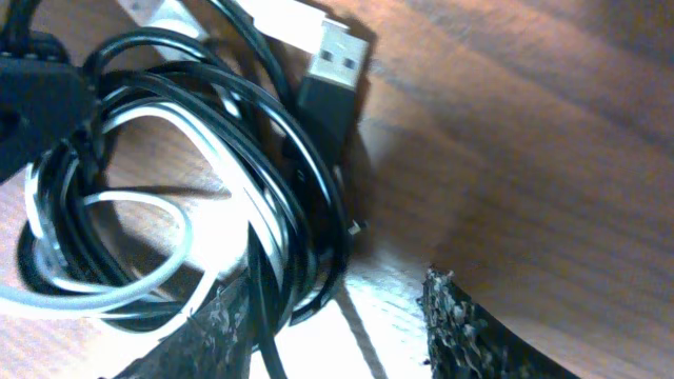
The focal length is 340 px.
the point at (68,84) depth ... 8.1 cm
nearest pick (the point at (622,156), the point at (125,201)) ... The point at (622,156)
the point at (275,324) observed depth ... 9.2 cm
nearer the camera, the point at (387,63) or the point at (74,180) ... The point at (387,63)
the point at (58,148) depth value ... 10.4 cm
